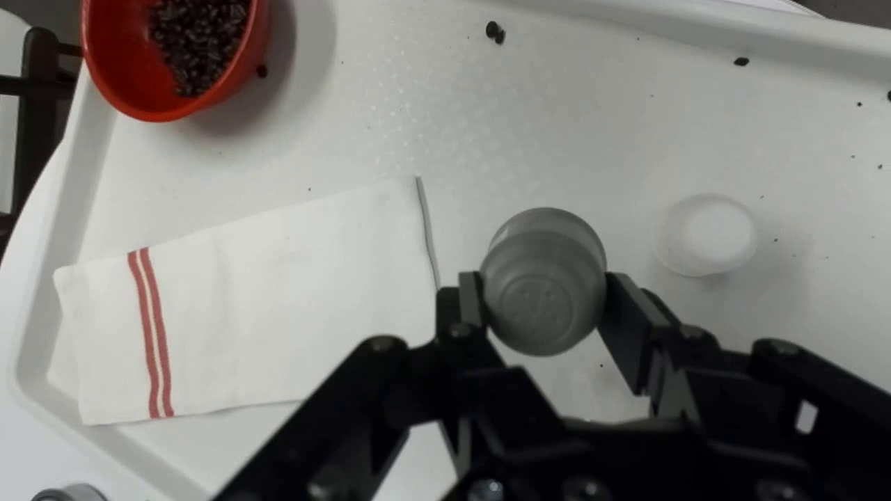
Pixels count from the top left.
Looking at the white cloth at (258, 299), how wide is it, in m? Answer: Maybe 0.14 m.
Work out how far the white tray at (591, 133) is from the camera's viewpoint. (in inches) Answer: 12 in from the camera.
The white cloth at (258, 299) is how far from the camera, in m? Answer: About 0.39 m from the camera.
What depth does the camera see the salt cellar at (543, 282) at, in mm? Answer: Its depth is about 148 mm.
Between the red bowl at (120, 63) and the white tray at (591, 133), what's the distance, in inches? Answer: Best guess: 14 in.
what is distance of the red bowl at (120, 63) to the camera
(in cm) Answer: Its depth is about 40 cm.
